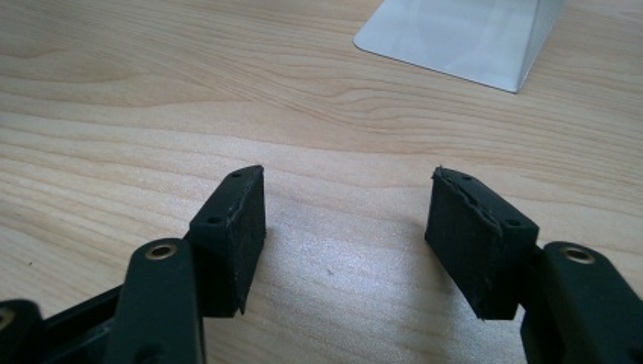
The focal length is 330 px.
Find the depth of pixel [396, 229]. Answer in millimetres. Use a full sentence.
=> The scene depth at pixel [396, 229] is 108 millimetres.
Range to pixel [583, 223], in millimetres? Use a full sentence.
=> From where the picture was taken, pixel [583, 223] is about 110 millimetres away.
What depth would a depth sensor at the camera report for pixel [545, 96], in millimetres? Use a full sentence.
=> Pixel [545, 96] sits 148 millimetres from the camera.
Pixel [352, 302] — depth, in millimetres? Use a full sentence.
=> In camera coordinates, pixel [352, 302] has a depth of 94 millimetres.
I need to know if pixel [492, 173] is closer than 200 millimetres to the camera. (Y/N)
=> Y
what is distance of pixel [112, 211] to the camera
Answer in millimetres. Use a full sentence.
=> Pixel [112, 211] is at a depth of 110 millimetres.
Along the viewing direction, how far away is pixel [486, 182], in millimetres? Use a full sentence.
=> Pixel [486, 182] has a depth from the camera of 119 millimetres.
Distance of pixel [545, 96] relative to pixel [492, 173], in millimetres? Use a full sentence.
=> A string stretched from pixel [492, 173] to pixel [545, 96] would measure 59 millimetres.
